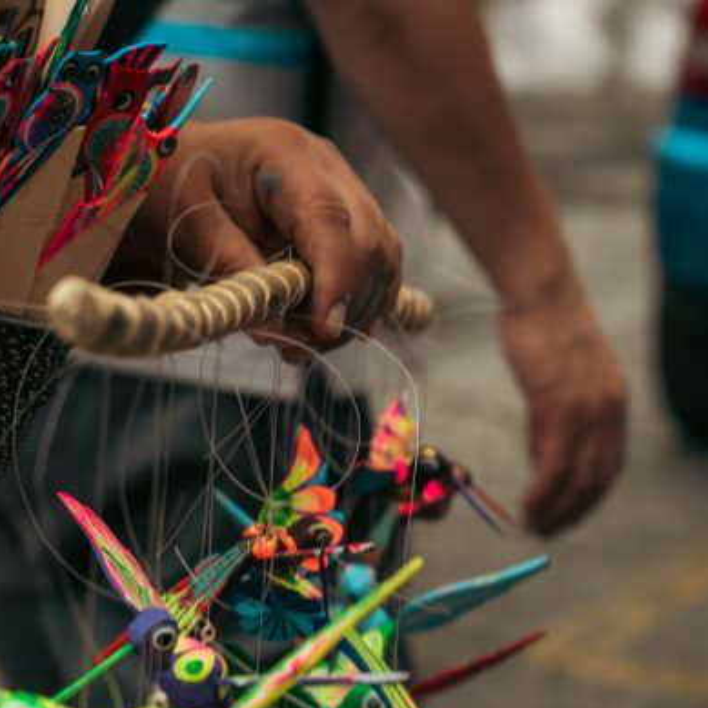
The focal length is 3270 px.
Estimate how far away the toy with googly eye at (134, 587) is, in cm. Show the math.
Endpoints: (65, 492), (65, 703)
Actual span ~ 6.5 cm
Span in pixels = 703 - 492 = 211 px
Depth = focal length * actual span / span in pixels = 3270 * 6.5 / 211 = 100.7 cm
